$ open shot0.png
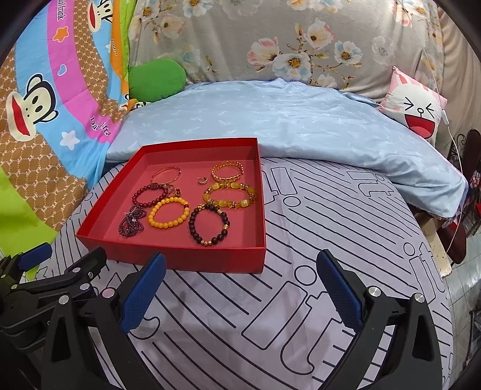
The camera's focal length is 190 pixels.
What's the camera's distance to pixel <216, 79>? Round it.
Pixel <216, 79> appears at a camera distance of 91 centimeters.
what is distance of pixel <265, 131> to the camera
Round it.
The distance from the camera to pixel <265, 131> is 39 centimeters.
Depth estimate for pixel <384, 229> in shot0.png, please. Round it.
From where the picture was taken, pixel <384, 229> in shot0.png is about 22 centimeters away.
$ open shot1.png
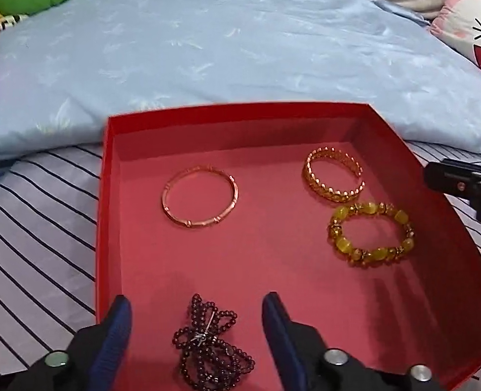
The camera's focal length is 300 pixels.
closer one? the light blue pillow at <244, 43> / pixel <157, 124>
Of pixel <157, 124> and the light blue pillow at <244, 43>, the one nearer the lens is pixel <157, 124>.
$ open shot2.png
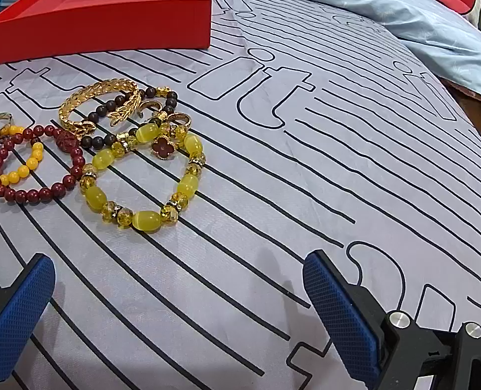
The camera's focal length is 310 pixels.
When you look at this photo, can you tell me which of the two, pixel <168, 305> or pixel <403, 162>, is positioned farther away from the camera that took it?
From the camera's viewpoint, the farther of pixel <168, 305> and pixel <403, 162> is pixel <403, 162>.
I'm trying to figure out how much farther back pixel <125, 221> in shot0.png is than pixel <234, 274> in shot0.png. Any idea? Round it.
Relative to pixel <234, 274> in shot0.png, pixel <125, 221> in shot0.png is further back by 5 centimeters.
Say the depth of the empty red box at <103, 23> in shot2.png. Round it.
By my estimate, the empty red box at <103, 23> in shot2.png is 23 centimeters from the camera.
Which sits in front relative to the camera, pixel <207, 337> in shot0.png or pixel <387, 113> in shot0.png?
Out of pixel <207, 337> in shot0.png and pixel <387, 113> in shot0.png, closest to the camera is pixel <207, 337> in shot0.png.
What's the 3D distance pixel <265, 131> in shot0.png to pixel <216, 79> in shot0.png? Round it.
The estimated distance from pixel <216, 79> in shot0.png to pixel <265, 131> in shot0.png is 79 centimeters.
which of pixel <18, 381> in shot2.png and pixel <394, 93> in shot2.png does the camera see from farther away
Out of pixel <18, 381> in shot2.png and pixel <394, 93> in shot2.png, the one further from the camera is pixel <394, 93> in shot2.png.
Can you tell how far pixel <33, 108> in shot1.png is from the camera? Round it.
Pixel <33, 108> in shot1.png appears at a camera distance of 23 centimeters.
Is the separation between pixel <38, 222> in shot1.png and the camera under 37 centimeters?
yes
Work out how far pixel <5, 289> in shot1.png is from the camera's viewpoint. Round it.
The camera depth at pixel <5, 289> in shot1.png is 16 centimeters.
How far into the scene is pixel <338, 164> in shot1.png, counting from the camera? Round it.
The camera sees pixel <338, 164> in shot1.png at a depth of 27 centimeters.
